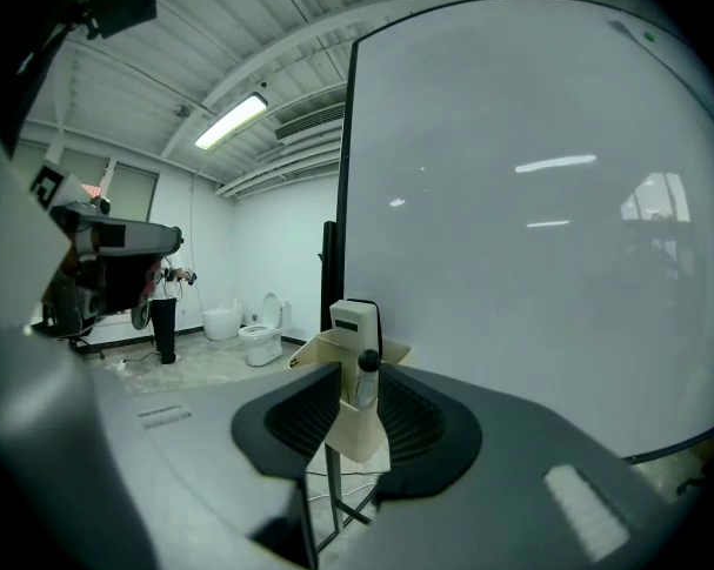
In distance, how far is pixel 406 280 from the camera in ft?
0.718

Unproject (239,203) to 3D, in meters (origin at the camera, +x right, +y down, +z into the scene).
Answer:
(-2.414, -1.640, 3.043)

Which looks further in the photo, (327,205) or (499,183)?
(327,205)

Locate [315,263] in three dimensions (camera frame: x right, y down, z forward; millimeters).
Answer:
(-588, -300, 2481)

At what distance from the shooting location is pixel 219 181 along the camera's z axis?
8.489 feet

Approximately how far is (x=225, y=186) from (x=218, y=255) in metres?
1.323

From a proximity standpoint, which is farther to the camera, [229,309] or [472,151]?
[229,309]

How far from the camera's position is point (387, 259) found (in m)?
0.233

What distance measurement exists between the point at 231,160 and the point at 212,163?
390mm

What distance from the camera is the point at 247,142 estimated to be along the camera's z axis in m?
1.860

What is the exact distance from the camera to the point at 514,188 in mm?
135

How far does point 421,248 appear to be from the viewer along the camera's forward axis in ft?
0.671

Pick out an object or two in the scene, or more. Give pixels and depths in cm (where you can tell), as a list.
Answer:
- whiteboard (534, 213)
- dark upright post (328, 273): 28.3 cm
- spray bottle (366, 376)
- small cardboard box (355, 431)
- white block (355, 321): 19.5 cm

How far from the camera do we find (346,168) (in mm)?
265

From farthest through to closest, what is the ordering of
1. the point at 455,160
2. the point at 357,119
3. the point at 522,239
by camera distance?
the point at 357,119 → the point at 455,160 → the point at 522,239

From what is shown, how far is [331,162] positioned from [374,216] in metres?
2.516

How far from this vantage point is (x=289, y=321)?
232.9 cm

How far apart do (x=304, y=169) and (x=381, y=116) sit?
2720 millimetres
